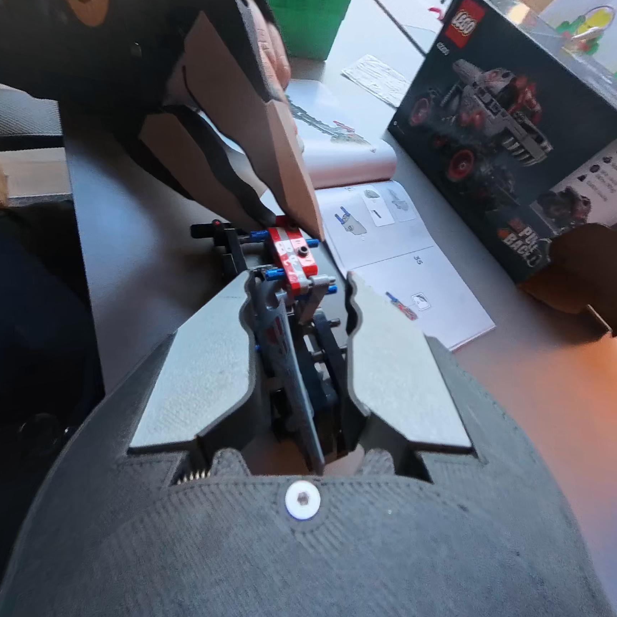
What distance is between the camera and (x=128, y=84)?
0.131 meters

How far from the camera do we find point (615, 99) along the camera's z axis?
0.231 m

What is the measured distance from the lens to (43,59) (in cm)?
22.0

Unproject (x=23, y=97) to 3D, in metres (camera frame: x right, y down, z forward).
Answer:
(-0.345, -0.254, 0.332)

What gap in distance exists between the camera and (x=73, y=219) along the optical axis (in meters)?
0.375

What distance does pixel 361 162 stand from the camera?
30.1 centimetres

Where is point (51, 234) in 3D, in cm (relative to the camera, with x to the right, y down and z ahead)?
(-32.6, -9.3, 35.3)

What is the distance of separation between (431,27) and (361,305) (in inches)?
33.73

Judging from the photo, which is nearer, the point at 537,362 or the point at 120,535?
the point at 120,535

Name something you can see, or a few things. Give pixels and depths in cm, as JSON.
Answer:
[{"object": "dark frame assembly", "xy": [281, 341], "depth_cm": 13.6}, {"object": "open instruction booklet", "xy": [386, 255], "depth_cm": 28.1}, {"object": "red beam", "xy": [292, 259], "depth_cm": 13.4}, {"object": "lego box", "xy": [516, 144], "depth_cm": 27.7}, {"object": "green bin", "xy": [304, 2], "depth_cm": 34.1}, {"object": "grey table", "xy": [125, 255], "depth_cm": 20.4}]

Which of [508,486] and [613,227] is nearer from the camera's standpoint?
[508,486]

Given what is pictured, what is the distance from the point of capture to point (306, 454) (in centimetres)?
15.1

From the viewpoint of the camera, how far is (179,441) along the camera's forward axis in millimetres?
63

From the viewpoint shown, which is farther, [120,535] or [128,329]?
[128,329]

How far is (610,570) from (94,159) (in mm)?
493

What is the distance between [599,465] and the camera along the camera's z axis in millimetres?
247

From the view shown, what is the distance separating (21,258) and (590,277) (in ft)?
1.800

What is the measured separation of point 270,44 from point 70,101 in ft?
0.756
